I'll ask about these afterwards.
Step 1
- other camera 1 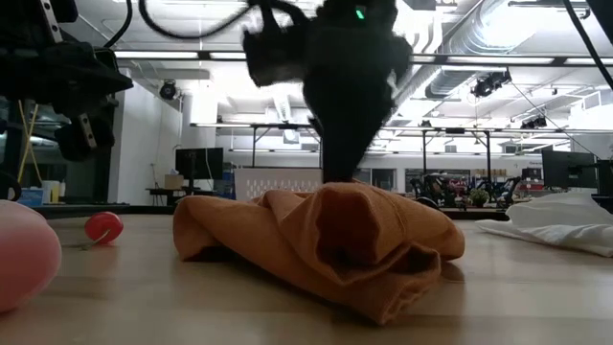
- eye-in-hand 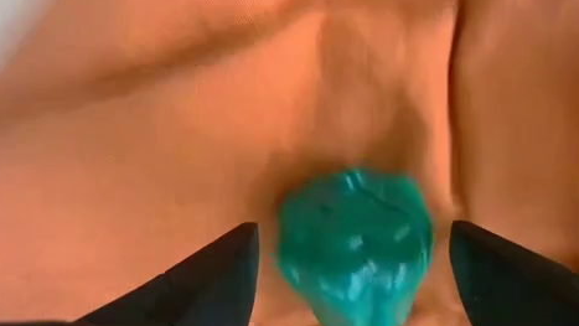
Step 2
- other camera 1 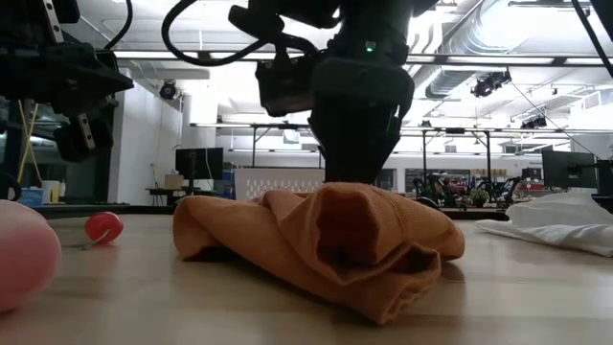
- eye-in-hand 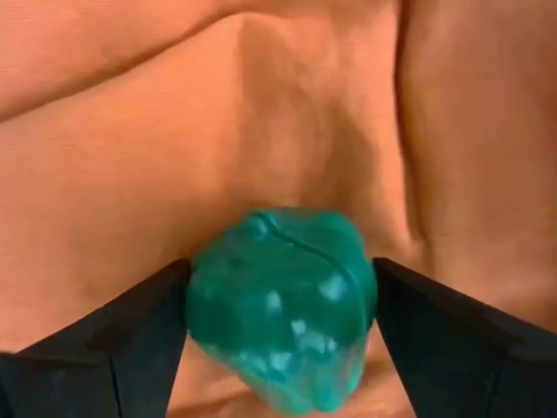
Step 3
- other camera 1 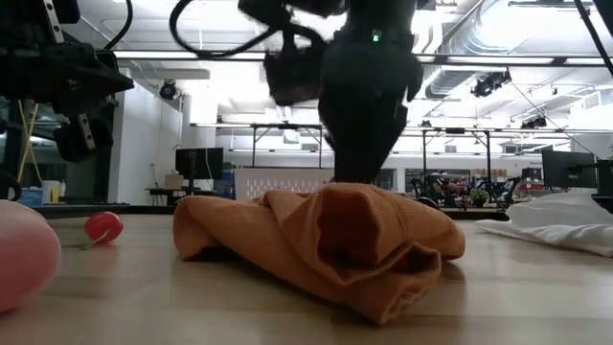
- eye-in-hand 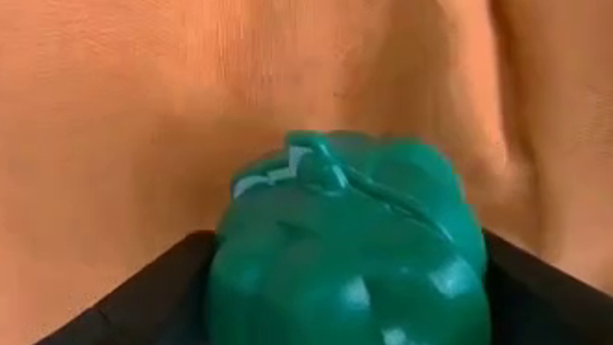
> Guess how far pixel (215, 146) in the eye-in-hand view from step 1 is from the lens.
Roughly 11.4 centimetres.
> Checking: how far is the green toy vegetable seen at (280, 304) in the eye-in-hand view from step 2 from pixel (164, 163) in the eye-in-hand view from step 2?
Roughly 4.4 centimetres.
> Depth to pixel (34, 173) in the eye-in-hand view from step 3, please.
Roughly 9.8 centimetres.
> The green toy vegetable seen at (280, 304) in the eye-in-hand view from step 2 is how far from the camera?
Roughly 8.3 centimetres.
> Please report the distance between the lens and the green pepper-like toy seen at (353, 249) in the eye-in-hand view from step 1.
Roughly 10.7 centimetres.
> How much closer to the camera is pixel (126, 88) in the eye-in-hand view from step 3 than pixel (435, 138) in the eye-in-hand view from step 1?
3.0 centimetres.
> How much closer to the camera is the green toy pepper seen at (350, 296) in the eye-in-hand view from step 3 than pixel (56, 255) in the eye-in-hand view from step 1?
3.8 centimetres.
